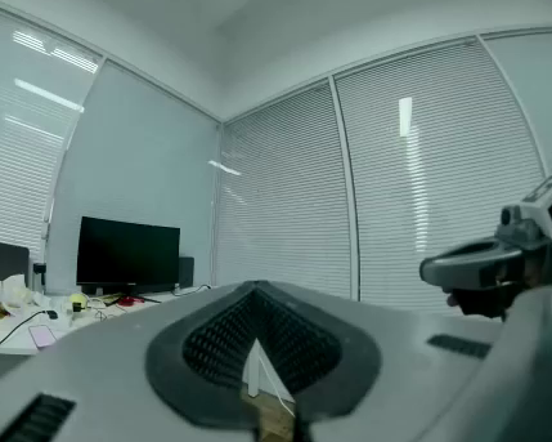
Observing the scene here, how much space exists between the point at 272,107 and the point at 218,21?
166.7 centimetres

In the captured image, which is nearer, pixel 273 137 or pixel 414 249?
pixel 414 249

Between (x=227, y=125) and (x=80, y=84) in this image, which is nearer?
(x=80, y=84)

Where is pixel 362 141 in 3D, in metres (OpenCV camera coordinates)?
(0.587, -0.510, 1.185)

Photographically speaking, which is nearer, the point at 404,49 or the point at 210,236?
the point at 404,49

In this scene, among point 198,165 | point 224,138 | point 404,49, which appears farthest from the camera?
point 224,138

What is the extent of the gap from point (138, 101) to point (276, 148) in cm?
119.1

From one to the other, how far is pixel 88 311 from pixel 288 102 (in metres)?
1.976

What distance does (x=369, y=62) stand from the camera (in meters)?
1.102

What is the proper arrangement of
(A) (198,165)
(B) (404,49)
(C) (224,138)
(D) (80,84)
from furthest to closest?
(C) (224,138) → (A) (198,165) → (B) (404,49) → (D) (80,84)

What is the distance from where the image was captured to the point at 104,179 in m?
0.948

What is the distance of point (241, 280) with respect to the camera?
61.80 inches

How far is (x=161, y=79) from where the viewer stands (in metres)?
1.224

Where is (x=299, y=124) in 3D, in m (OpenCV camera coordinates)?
(0.200, -0.759, 1.422)

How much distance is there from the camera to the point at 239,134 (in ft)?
5.686

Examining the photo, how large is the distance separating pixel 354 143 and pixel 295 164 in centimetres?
44.9

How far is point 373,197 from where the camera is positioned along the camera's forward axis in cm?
114.7

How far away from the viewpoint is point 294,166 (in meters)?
1.423

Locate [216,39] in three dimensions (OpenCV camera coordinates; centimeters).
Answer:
(-71.0, -233.3, 176.3)

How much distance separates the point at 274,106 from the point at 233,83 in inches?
30.33

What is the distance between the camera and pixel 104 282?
0.828 m

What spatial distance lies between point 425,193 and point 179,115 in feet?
6.393

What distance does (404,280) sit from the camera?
1035 millimetres
